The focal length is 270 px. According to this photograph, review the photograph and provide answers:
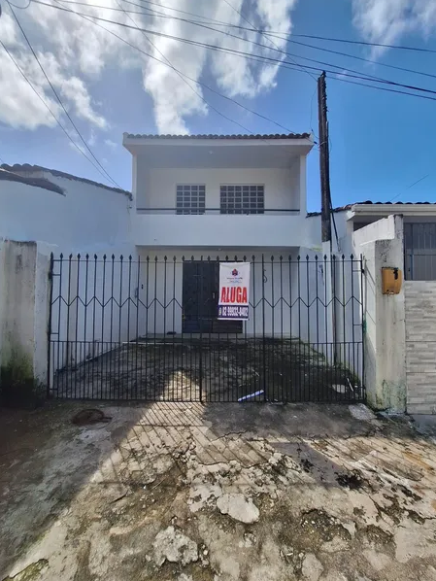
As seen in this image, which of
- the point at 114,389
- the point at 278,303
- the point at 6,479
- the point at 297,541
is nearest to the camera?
the point at 297,541

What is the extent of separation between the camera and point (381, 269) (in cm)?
410

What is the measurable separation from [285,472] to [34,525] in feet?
7.49

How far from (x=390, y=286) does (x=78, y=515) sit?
15.0 ft

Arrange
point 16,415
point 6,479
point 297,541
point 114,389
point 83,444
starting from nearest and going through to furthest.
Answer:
point 297,541
point 6,479
point 83,444
point 16,415
point 114,389

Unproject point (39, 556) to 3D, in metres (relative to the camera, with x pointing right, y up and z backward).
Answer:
(-1.30, -1.93, -2.06)

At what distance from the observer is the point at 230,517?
7.70ft

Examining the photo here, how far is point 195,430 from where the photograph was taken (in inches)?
143

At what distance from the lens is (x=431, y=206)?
20.2 feet

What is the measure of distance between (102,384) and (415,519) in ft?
15.8

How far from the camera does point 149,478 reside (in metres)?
2.79

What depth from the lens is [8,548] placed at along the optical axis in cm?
213

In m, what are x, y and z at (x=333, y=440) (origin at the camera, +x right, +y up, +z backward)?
(1.45, -1.86, -3.44)

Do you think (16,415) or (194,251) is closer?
(16,415)

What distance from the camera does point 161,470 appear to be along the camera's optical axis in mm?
2909

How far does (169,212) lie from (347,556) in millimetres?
9645

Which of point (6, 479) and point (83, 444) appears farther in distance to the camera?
point (83, 444)

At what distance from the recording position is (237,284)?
458cm

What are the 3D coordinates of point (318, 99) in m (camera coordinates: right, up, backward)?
(2.54, 4.81, -6.60)

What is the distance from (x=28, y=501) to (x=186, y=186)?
9439mm

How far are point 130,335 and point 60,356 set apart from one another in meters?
3.02

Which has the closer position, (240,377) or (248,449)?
(248,449)

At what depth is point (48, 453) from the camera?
324cm
